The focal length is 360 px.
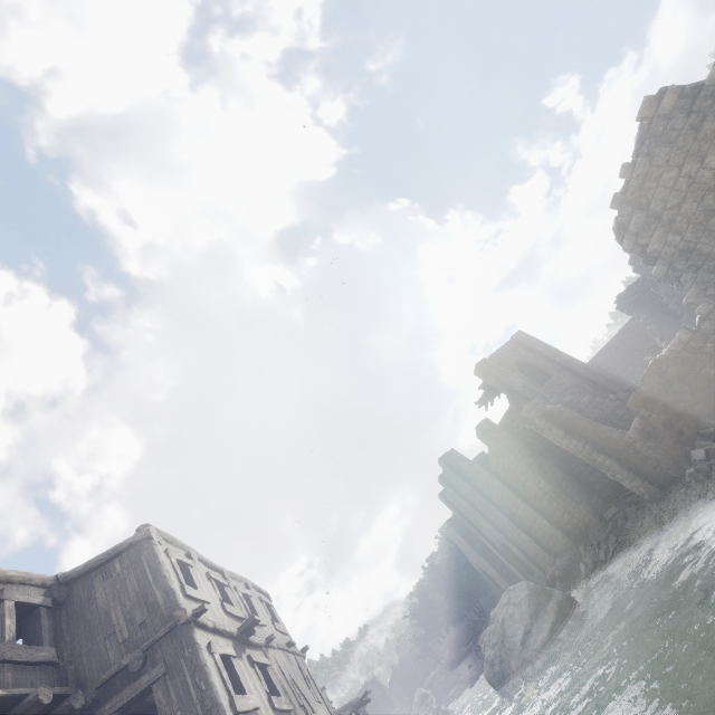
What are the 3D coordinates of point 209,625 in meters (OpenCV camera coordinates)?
(-3.54, 6.40, 8.55)

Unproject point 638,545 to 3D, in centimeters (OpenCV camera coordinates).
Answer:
(1313, 880, 1670)

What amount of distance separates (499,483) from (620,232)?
2129cm

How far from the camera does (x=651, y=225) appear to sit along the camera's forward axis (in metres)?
12.1

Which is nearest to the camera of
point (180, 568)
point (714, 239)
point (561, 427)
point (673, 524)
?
point (180, 568)

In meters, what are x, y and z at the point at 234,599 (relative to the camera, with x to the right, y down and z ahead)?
(-4.12, 8.08, 11.94)

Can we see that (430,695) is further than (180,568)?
Yes

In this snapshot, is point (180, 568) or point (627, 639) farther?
point (627, 639)

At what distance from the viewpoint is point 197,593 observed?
9336mm

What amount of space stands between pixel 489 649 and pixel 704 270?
24.1 meters

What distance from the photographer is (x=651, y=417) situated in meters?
15.7

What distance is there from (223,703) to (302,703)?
5398 millimetres

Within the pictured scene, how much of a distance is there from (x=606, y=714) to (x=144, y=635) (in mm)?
12626

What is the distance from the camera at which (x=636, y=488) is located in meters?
18.1

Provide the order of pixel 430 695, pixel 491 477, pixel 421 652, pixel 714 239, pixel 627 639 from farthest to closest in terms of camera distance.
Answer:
pixel 421 652, pixel 430 695, pixel 491 477, pixel 627 639, pixel 714 239

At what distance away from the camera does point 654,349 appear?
667 inches

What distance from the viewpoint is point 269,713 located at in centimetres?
852

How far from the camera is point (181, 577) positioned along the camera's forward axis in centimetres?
926

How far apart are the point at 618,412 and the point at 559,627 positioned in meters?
11.9

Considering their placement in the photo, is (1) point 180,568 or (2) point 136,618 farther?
(1) point 180,568

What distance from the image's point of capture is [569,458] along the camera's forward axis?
2397 centimetres

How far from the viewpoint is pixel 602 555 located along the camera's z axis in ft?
66.7

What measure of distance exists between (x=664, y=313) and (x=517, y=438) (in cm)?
1394
